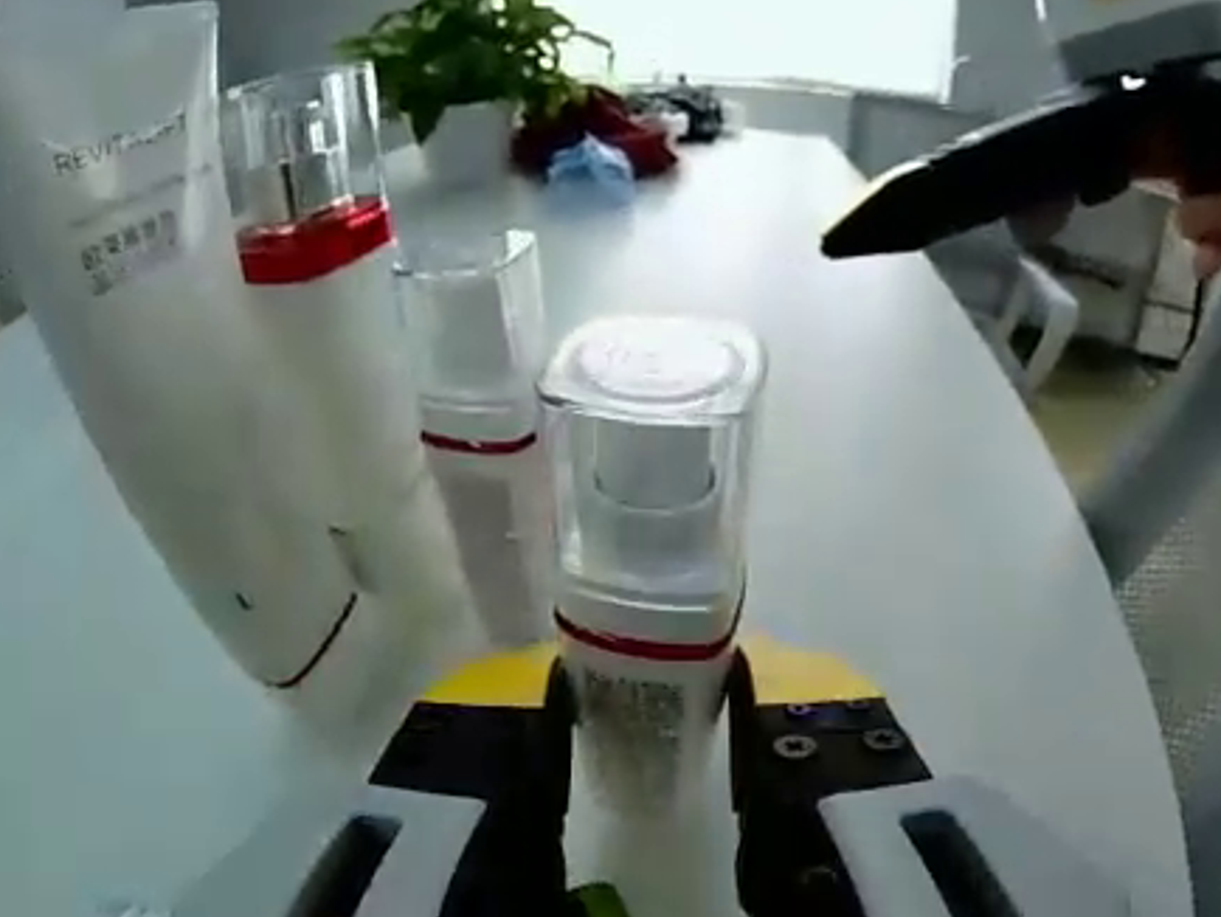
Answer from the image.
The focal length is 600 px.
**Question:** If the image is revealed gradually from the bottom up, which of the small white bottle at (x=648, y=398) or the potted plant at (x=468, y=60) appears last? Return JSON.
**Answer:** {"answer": "the potted plant"}

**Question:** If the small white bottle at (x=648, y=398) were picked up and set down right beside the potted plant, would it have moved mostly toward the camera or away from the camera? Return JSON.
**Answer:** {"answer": "away from the camera"}

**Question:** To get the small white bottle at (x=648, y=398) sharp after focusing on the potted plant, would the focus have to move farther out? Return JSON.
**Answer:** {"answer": "no"}

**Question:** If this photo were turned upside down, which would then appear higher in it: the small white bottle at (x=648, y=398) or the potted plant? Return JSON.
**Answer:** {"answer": "the small white bottle"}

